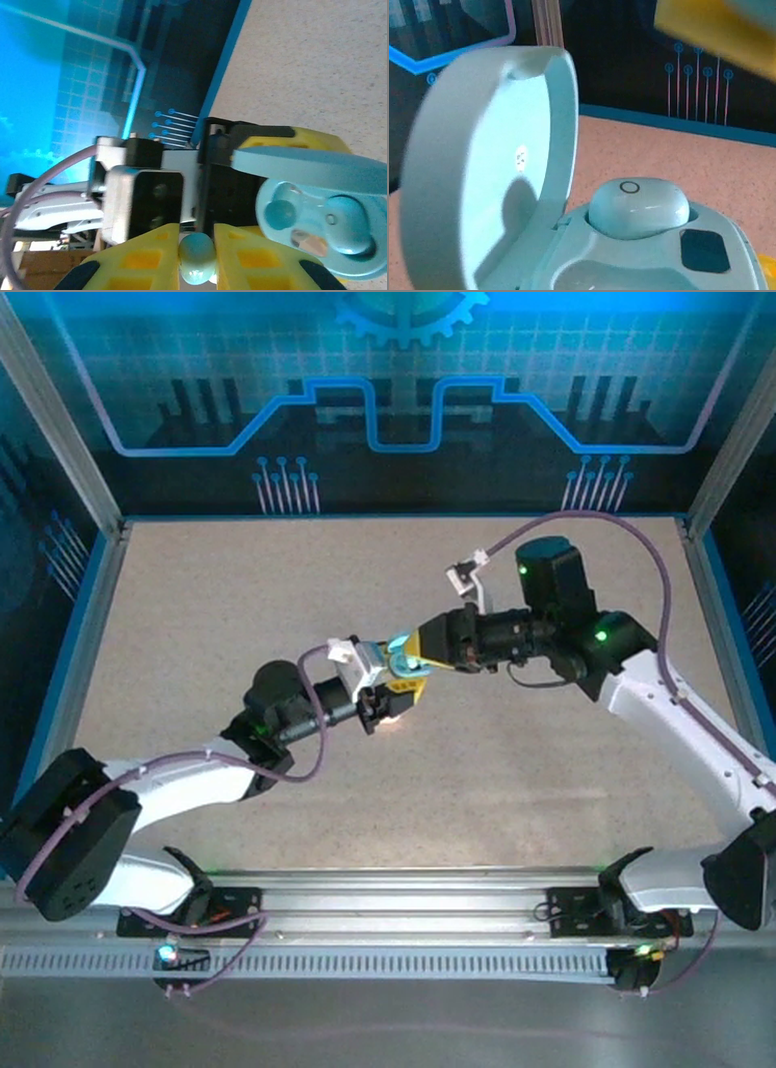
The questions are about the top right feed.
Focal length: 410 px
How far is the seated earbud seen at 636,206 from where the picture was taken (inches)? 3.1 in
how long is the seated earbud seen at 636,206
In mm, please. 21 mm
